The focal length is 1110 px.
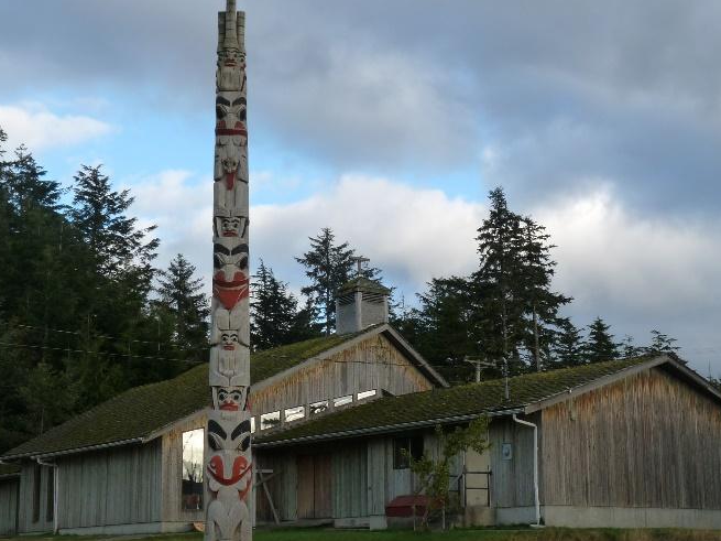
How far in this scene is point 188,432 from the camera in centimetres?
3475

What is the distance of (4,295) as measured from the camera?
65.0 m

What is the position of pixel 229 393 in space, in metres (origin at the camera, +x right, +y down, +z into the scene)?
(-2.22, 2.10, 18.99)

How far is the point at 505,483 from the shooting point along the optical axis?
29.4m

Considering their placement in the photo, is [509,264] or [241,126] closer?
[241,126]

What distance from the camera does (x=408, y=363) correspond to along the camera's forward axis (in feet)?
133

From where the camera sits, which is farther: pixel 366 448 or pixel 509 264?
pixel 509 264

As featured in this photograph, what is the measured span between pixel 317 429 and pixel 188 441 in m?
4.09

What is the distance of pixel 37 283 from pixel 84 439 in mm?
31096

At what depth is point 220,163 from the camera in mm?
20217

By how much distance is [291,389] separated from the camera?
37231 mm

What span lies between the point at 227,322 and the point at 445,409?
12.9m

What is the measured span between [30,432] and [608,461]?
3128 cm

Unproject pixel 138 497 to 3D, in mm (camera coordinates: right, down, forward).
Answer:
(-6949, 7099, 35005)

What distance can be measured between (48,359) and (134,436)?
29507 millimetres

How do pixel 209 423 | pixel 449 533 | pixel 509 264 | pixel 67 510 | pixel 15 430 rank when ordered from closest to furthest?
pixel 209 423 < pixel 449 533 < pixel 67 510 < pixel 15 430 < pixel 509 264

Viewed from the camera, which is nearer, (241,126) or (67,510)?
(241,126)

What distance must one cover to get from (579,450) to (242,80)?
47.9ft

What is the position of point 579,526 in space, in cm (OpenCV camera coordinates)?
(573, 669, 2878)

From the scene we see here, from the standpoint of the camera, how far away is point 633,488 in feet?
101

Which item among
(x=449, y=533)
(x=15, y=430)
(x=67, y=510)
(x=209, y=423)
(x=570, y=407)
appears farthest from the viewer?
(x=15, y=430)

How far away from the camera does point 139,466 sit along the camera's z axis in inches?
1389

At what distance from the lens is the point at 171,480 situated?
34088 mm
